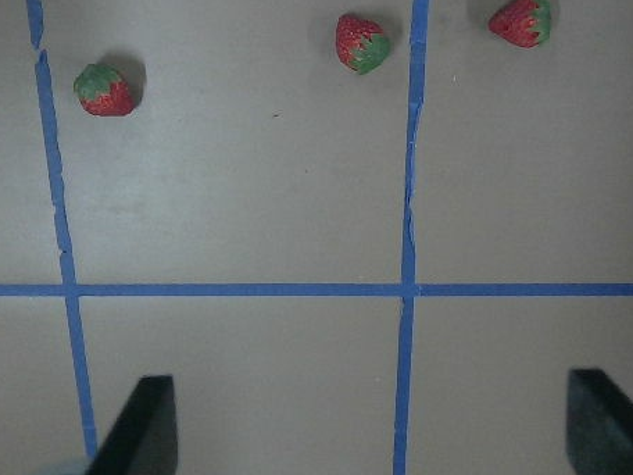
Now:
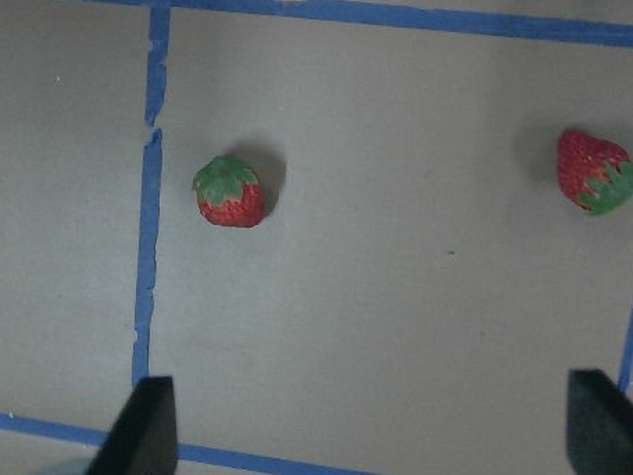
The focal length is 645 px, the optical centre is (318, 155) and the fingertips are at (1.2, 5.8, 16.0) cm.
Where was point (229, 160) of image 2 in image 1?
[98, 66]
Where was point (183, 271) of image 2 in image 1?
[82, 155]
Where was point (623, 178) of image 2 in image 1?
[374, 45]
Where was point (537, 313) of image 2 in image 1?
[342, 151]
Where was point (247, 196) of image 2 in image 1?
[115, 91]
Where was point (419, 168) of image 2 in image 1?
[243, 56]
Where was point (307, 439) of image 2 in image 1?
[193, 266]
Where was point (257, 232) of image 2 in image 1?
[130, 118]
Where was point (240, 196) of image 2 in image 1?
[109, 91]
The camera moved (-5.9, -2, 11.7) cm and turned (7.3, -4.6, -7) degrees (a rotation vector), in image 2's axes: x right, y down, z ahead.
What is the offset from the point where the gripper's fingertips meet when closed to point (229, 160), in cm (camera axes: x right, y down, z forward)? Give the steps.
Same point in image 1: (98, 66)
Lens distortion: small
Corrected for the turn = (98, 66) rotated by (-7.3, 4.6, 7) degrees = (164, 128)
Shift in x = 164 - 229 = -65 px
Pixels from centre = 164 - 318 = -154 px
Depth = (focal length * move right - pixels from centre * move ahead) / shift = (645 * (-5.9) - (-154) * 11.7) / (-65) = (-3805.5 - (-1801.8)) / (-65) = -2003.7 / (-65) = 30.8 cm
Right of the camera = (x - centre x) * depth / focal length = (229 - 318) * 30.8 / 645 = -4.2 cm
Down from the camera = (y - centre y) * depth / focal length = (160 - 155) * 30.8 / 645 = 0.2 cm
Offset = (right, down, depth) - fingertips = (-4.2, 0.2, 30.8) - (1.2, 5.8, 16.0) = (-5.4, -5.6, 14.8) cm
Between the fingers? no
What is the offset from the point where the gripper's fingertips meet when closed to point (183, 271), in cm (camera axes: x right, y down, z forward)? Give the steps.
Same point in image 1: (82, 155)
Lens distortion: small
Corrected for the turn = (82, 155) rotated by (-7.3, 4.6, 7) degrees = (135, 211)
Shift in y = 211 - 271 = -60 px
Pixels from centre = 211 - 155 = 56 px
Depth = (focal length * move down - pixels from centre * move ahead) / shift = (645 * (-2) - 56 * 11.7) / (-60) = (-1290 - 655.2) / (-60) = -1945.2 / (-60) = 32.4 cm
Right of the camera = (x - centre x) * depth / focal length = (183 - 318) * 32.4 / 645 = -6.8 cm
Down from the camera = (y - centre y) * depth / focal length = (271 - 155) * 32.4 / 645 = 5.8 cm
Offset = (right, down, depth) - fingertips = (-6.8, 5.8, 32.4) - (1.2, 5.8, 16.0) = (-8.0, 0.0, 16.4) cm
Between the fingers? no
